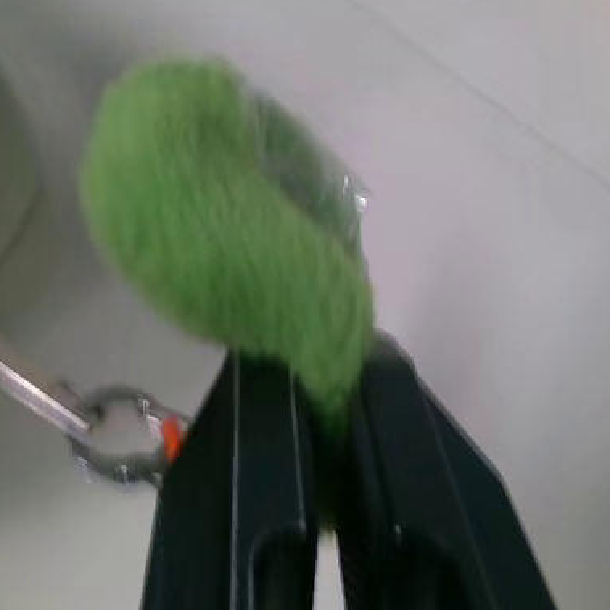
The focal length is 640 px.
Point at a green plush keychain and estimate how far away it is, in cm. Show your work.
Location: (224, 247)
Edges: (147, 298), (293, 201)
Size in the image = √((293 - 147)² + (298 - 201)²) = 175 px
True size ≈ 2.0 cm
Distance = focal length · true size / size in the image = 640 · 2.0 / 175 = 7.3 cm
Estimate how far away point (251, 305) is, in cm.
6.9
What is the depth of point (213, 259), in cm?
6.8
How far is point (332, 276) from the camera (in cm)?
6.9
